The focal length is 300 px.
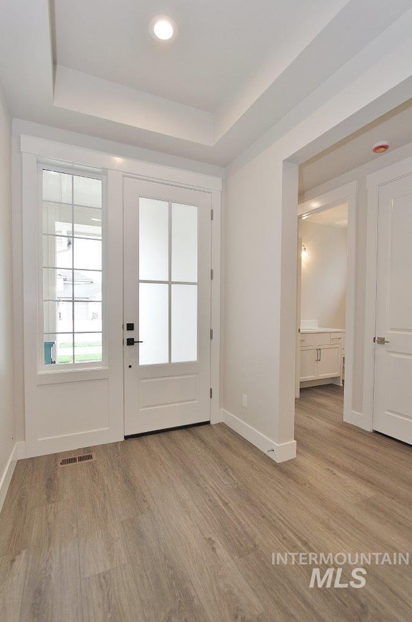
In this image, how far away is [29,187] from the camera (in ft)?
7.71

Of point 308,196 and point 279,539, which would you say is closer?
point 279,539

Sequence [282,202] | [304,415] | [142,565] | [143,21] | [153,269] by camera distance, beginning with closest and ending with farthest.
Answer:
1. [142,565]
2. [143,21]
3. [282,202]
4. [153,269]
5. [304,415]

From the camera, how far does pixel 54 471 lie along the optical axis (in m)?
2.22

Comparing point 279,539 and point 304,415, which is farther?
point 304,415

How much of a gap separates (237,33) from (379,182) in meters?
1.89

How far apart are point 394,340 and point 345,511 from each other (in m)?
1.67

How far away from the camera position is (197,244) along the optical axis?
3008 mm

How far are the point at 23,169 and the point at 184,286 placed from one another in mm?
1617

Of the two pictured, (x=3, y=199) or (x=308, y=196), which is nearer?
(x=3, y=199)

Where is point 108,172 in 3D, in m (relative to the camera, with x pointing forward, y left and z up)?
(2.61, 0.85, 1.21)

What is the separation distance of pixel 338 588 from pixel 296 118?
2.77 m

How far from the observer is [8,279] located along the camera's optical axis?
7.30ft

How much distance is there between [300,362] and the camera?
168 inches

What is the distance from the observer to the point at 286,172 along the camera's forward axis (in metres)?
2.35

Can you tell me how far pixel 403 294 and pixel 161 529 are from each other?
8.87ft

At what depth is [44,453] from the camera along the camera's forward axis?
245cm

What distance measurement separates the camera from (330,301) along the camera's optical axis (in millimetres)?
5426

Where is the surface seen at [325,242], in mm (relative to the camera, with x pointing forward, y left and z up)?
(5363, -2145, 1226)

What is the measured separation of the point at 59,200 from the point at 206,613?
2808mm

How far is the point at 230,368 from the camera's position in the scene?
10.0ft

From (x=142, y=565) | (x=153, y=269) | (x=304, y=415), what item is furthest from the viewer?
(x=304, y=415)

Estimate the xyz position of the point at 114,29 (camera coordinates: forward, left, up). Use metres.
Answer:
(1.85, 0.56, 1.74)
